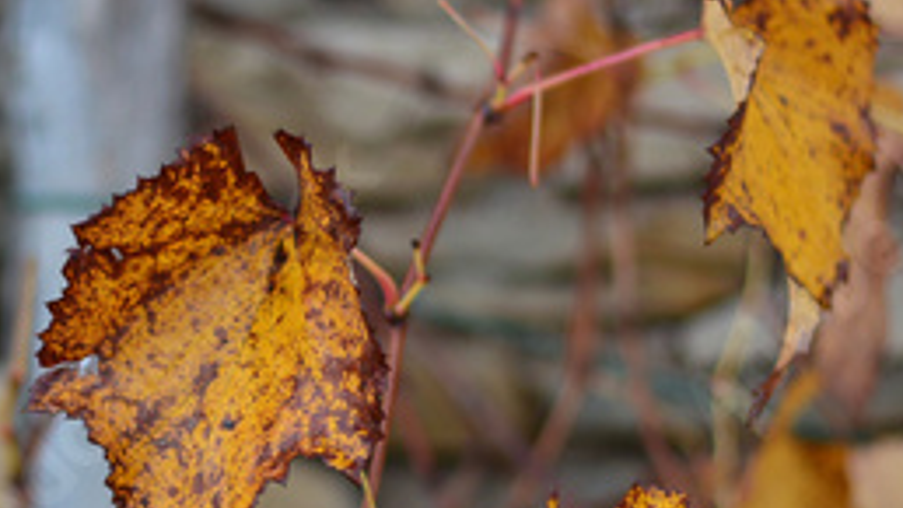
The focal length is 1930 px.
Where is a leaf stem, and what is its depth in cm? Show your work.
Position in the image: (596, 68)
Endpoints: (495, 106), (698, 29)
Size in the image = sqrt((698 - 495)^2 + (106 - 29)^2) = 217 px
Physical size ≈ 4.0 cm
Distance = focal length * physical size / size in the image = 1930 * 4.0 / 217 = 35.6 cm
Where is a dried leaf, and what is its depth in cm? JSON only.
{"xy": [211, 348], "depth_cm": 34.3}
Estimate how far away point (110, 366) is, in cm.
34.0
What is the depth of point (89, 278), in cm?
34.1
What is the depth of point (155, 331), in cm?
34.4
